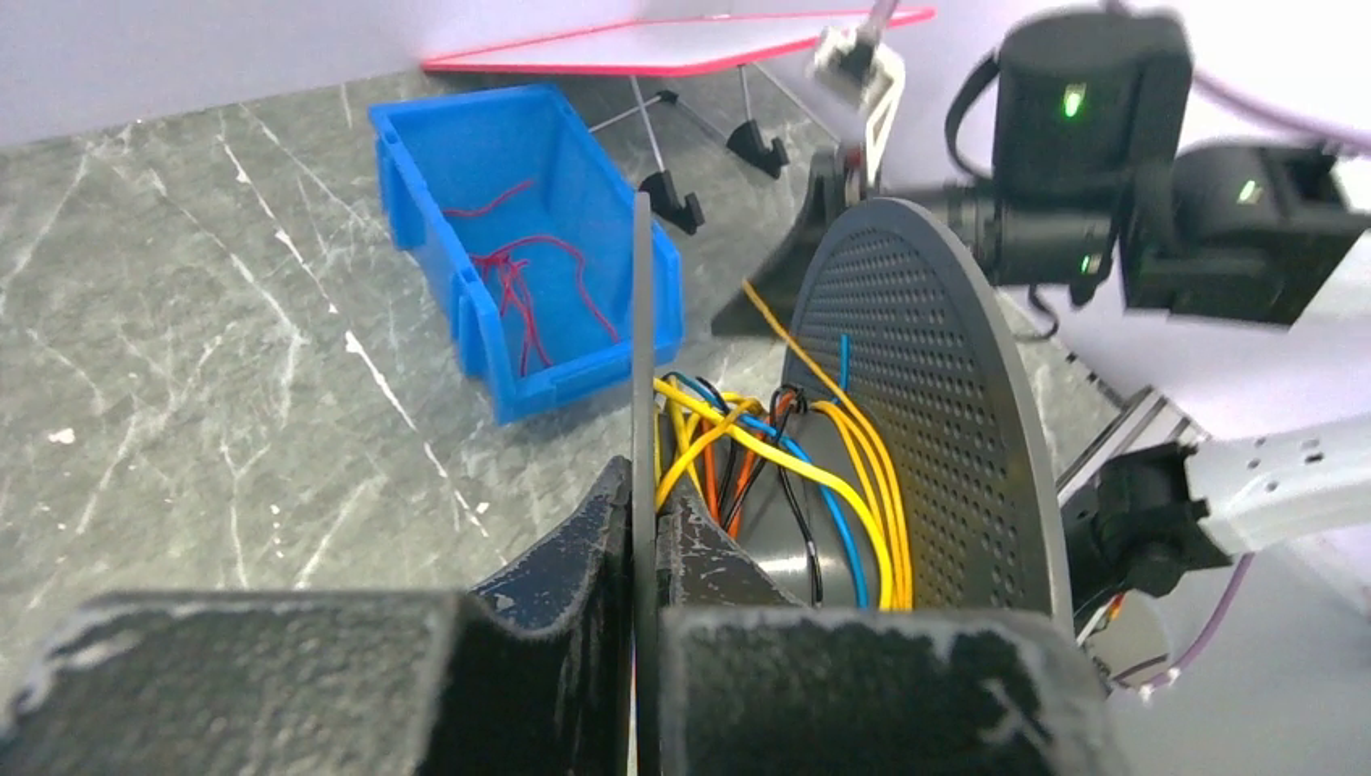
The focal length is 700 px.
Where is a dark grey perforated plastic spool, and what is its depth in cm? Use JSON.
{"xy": [898, 291], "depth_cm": 16.7}
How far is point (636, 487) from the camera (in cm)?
11.1
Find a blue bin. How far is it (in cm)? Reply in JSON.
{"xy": [477, 144], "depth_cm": 57.0}
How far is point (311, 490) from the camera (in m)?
0.46
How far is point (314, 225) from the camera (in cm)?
56.9
